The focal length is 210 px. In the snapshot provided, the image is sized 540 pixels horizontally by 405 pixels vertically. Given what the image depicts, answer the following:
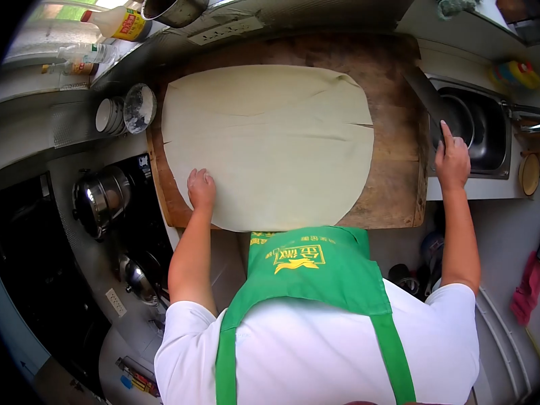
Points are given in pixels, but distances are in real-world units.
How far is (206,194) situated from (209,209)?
4.3cm

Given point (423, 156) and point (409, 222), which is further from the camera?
point (409, 222)

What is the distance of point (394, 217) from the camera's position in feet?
1.859

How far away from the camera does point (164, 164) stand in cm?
72.1

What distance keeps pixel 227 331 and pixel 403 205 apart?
593 millimetres

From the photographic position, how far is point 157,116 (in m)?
0.652

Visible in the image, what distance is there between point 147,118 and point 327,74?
649 mm

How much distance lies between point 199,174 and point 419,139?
67.2cm

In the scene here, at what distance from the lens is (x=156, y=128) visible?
2.215 ft

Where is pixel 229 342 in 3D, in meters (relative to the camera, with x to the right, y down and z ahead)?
(-0.053, 0.167, 0.206)

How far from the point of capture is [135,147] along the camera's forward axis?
2.634 feet

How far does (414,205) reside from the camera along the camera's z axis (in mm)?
537

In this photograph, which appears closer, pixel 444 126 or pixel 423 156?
pixel 444 126

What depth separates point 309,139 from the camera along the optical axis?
0.532 metres

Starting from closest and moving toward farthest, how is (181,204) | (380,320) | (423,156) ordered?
(380,320), (423,156), (181,204)

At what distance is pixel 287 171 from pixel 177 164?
16.01 inches

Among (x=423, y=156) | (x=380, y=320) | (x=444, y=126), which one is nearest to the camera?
(x=380, y=320)

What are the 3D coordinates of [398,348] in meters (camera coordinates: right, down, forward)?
(0.135, 0.162, 0.153)

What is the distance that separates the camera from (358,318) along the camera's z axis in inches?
7.97

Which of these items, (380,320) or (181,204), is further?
(181,204)

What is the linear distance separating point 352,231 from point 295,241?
211mm

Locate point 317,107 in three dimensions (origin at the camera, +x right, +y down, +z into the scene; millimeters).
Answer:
(122, -253, 499)

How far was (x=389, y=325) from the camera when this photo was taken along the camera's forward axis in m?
0.185
